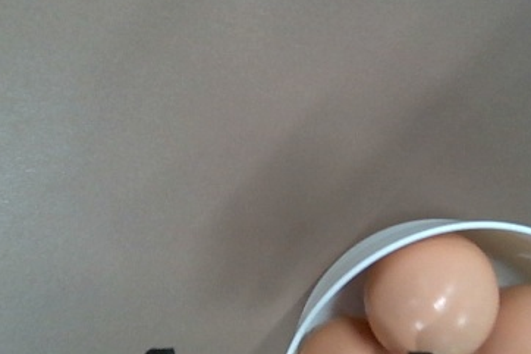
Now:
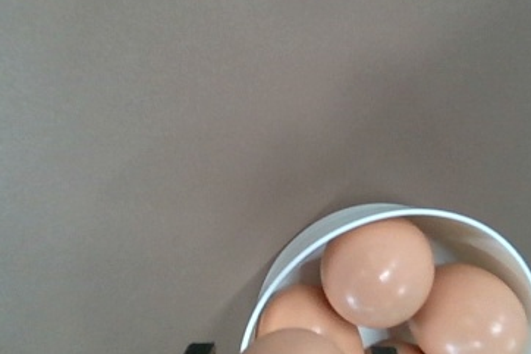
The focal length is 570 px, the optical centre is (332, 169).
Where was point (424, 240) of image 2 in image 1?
[485, 258]
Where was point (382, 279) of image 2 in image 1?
[437, 308]
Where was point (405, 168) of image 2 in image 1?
[456, 177]
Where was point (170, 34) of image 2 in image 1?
[180, 41]
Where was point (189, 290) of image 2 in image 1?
[218, 328]
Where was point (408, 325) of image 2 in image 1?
out of view
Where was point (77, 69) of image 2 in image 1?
[80, 87]
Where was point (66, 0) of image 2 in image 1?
[65, 12]
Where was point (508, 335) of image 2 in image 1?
out of view
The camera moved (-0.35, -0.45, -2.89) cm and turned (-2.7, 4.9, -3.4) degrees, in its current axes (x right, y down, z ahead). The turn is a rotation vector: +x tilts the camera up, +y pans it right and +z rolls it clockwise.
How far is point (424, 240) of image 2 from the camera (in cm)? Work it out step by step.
In image 1: (485, 258)
Lens distortion: small
Corrected for the turn = (485, 258) rotated by (2.7, -4.9, 3.4) degrees = (428, 237)
Shift in x = 428 - 424 = 4 px, too small to triangulate
Depth ≈ 20.9 cm
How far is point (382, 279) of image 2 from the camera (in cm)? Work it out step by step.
In image 1: (437, 308)
Lens distortion: small
Corrected for the turn = (437, 308) rotated by (2.7, -4.9, 3.4) degrees = (379, 283)
Shift in y = 283 - 279 = 4 px, too small to triangulate
Depth ≈ 19.7 cm
